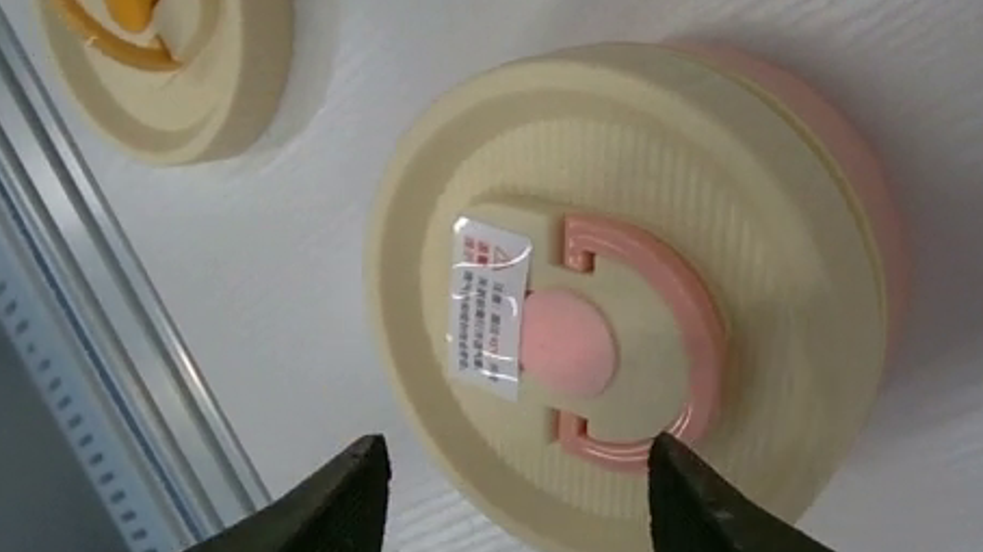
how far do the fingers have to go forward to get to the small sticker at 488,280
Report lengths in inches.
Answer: 1.9
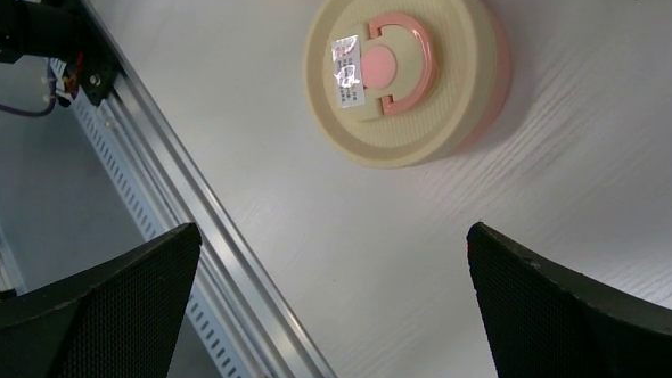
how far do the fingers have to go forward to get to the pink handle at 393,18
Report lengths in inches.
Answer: 5.5
